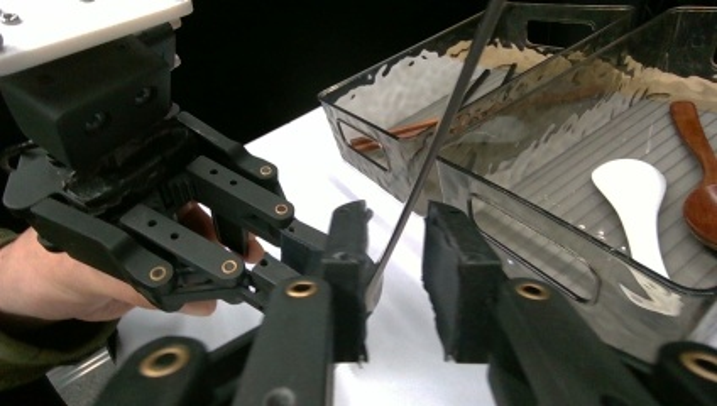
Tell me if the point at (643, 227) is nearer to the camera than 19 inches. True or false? True
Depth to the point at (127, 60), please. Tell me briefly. Maybe 5.3 inches.
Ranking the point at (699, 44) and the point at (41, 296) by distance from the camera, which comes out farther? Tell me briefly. The point at (699, 44) is deeper.
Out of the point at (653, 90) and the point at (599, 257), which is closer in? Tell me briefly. The point at (599, 257) is the nearer one.
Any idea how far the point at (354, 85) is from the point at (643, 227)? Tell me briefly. They're about 11.0 inches apart.
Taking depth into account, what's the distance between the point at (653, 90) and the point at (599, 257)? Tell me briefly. It's about 10.9 inches.
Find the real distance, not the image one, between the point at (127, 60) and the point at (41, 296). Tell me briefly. About 4.9 inches, straight-line.
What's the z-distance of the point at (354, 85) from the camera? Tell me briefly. Estimated at 15.3 inches.
